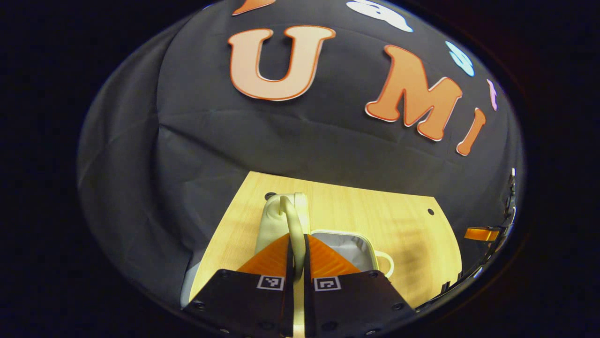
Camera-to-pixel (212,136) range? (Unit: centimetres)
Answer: 54.6 cm
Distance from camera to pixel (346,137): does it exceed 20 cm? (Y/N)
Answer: Y
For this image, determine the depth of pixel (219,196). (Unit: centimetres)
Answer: 75.6 cm
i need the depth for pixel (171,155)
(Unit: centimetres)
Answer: 54.7 cm
